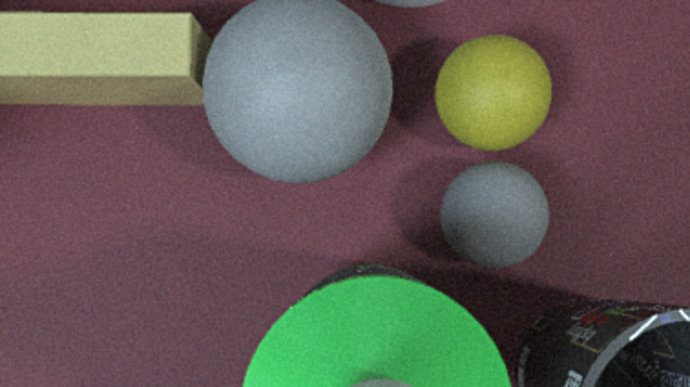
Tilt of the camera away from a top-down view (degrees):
4
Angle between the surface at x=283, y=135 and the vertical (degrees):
52
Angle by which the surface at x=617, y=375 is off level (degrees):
0
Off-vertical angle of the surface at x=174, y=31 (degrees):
90
